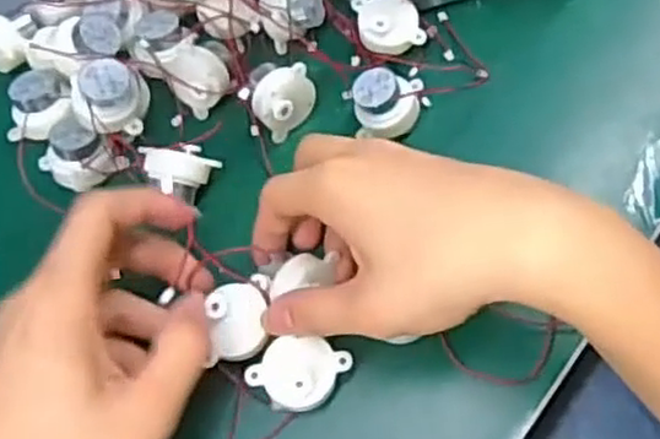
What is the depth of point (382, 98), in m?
0.41
